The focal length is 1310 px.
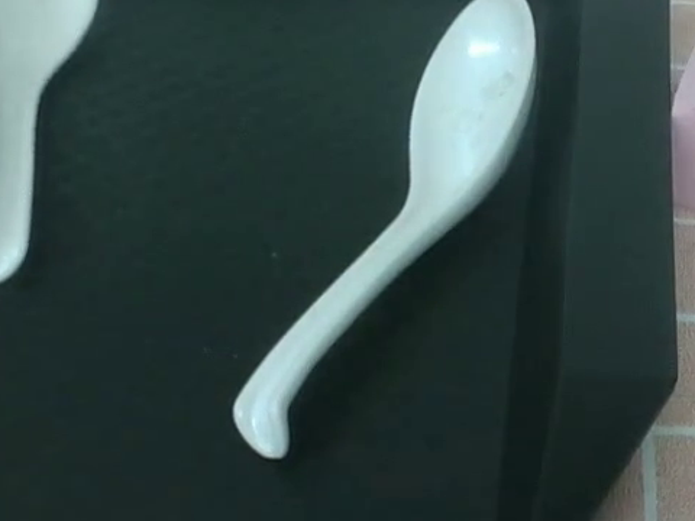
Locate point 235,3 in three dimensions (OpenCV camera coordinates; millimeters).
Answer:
(-39, -89, 464)

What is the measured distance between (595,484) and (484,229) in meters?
0.11

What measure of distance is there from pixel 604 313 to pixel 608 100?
8.5 centimetres

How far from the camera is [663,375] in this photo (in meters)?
0.29

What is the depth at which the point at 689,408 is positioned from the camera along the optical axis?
31.3 cm

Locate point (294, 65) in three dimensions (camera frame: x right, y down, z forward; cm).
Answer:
(-1.7, -6.4, 43.4)

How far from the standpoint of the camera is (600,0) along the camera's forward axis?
0.41 metres

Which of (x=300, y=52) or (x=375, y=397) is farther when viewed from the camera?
(x=300, y=52)

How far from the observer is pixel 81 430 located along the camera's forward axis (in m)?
0.32

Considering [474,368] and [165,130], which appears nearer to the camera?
[474,368]

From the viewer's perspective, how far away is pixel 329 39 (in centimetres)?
44.4

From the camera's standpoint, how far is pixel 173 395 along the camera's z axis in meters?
0.33

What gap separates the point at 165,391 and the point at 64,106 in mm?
134

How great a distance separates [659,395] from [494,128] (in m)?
0.12

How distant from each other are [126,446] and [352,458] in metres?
0.06

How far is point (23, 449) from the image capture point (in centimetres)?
31.6

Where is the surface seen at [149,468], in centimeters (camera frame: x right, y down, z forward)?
(-4.7, 4.9, 30.9)

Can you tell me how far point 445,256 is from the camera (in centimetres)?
35.9

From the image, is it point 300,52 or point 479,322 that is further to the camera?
point 300,52

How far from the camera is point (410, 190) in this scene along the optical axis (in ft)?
1.21

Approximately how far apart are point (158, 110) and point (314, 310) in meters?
0.12
